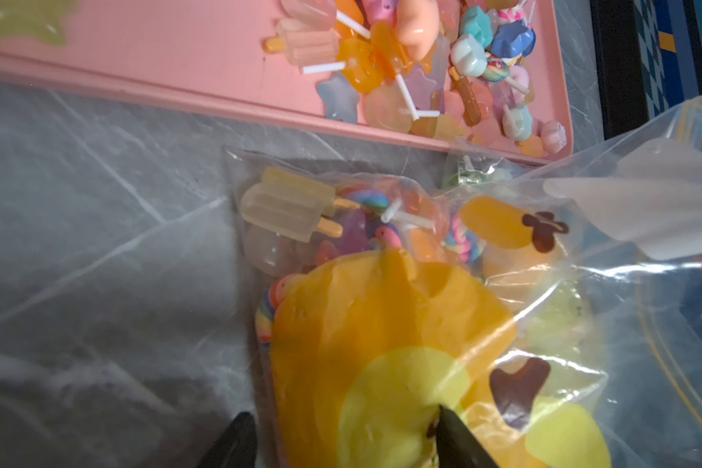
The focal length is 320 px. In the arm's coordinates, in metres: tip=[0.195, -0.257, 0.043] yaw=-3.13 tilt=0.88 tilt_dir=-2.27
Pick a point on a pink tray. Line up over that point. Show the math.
Pink tray: pixel (166, 29)
Where the gripper would land: (348, 428)
Offset right in the picture ~ -0.053 m
Offset up in the picture ~ 0.114 m
Picture right, in the arm's axes = (cos(yaw), sin(yaw)) = (cos(-3.13), sin(-3.13)) = (-1.000, -0.012)
Picture up, in the arm's axes = (-sin(yaw), cos(yaw)) = (0.012, -1.000)
Move = offset right * picture right + offset up * picture up = -0.053 * (-1.000, -0.012) + 0.114 * (0.012, -1.000) = (0.054, -0.113) m
Target = tip + move = (0.195, -0.257) + (0.054, -0.113) = (0.249, -0.370) m
Distance to move = sqrt(0.054**2 + (-0.113)**2) = 0.125 m
Lined up before moving (within 0.02 m)? 0.125 >= 0.02, so no
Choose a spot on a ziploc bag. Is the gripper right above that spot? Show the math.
Ziploc bag: pixel (673, 231)
Where the gripper would land: (348, 428)
Offset right in the picture ~ 0.079 m
Offset up in the picture ~ 0.054 m
Picture right, in the arm's axes = (cos(yaw), sin(yaw)) = (cos(-3.13), sin(-3.13)) = (-1.000, -0.012)
Picture up, in the arm's axes = (-sin(yaw), cos(yaw)) = (0.012, -1.000)
Move = offset right * picture right + offset up * picture up = 0.079 * (-1.000, -0.012) + 0.054 * (0.012, -1.000) = (-0.078, -0.055) m
Target = tip + move = (0.195, -0.257) + (-0.078, -0.055) = (0.117, -0.312) m
Distance to move = sqrt((-0.078)**2 + (-0.055)**2) = 0.095 m
Lined up (within 0.02 m)? 0.095 >= 0.02, so no
